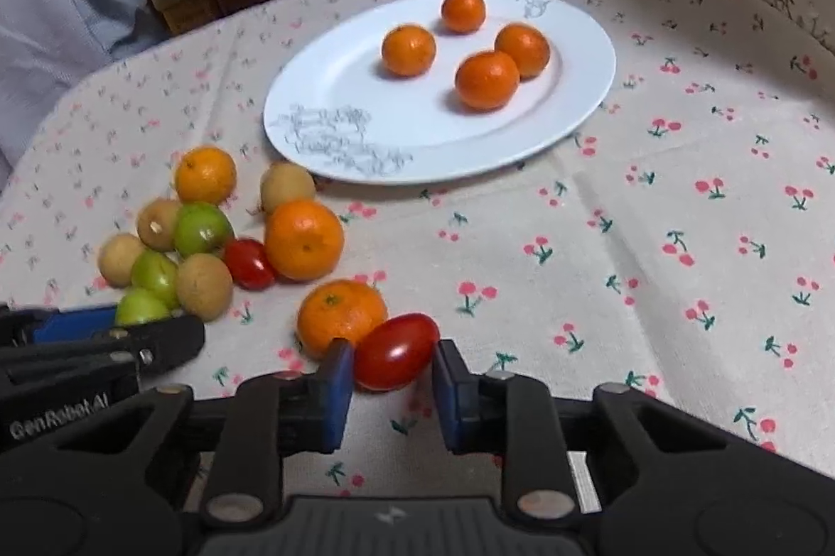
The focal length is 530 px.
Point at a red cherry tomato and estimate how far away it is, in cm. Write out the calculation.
Position in the image: (396, 351)
Edges: (379, 325), (412, 381)
Apparent size = sqrt((412 - 379)**2 + (381 - 325)**2) = 65 px
Actual size ~ 2.1 cm
Distance from the camera = focal length * actual size / apparent size = 530 * 2.1 / 65 = 17.1 cm
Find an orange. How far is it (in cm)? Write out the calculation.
Position in the image: (340, 314)
Edges: (296, 332), (381, 296)
Apparent size = sqrt((381 - 296)**2 + (332 - 296)**2) = 92 px
Actual size ~ 3.2 cm
Distance from the camera = focal length * actual size / apparent size = 530 * 3.2 / 92 = 18.4 cm
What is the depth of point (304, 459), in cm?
16.5
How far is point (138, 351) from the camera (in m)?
0.157
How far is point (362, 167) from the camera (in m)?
0.243
